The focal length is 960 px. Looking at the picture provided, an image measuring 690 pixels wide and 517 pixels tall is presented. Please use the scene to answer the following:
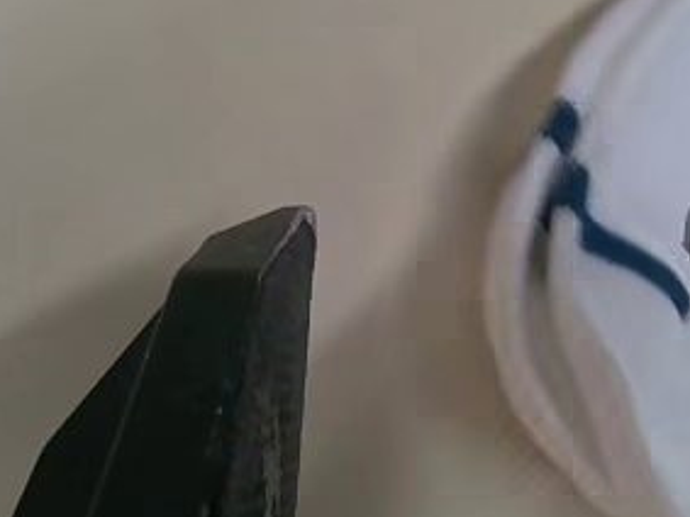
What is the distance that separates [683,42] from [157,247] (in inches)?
3.78

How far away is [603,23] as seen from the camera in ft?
0.529

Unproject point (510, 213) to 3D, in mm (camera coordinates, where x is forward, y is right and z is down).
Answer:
(142, 24, -7)

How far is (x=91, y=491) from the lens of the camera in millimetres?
65

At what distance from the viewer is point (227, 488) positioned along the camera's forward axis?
6.5 centimetres

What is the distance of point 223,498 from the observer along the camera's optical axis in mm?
63

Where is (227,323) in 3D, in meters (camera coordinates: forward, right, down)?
(0.073, -0.009, 0.005)

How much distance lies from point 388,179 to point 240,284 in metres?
0.066

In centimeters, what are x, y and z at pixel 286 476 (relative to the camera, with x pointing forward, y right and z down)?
(8.3, -0.5, 1.8)

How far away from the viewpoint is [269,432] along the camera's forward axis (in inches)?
3.00

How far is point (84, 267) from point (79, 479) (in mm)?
60

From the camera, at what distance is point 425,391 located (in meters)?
0.133

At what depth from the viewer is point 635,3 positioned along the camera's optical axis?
164 millimetres

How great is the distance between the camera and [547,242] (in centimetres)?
13.8

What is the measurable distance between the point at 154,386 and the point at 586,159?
0.299ft

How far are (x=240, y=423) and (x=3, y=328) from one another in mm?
59

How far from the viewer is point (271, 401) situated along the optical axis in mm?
78
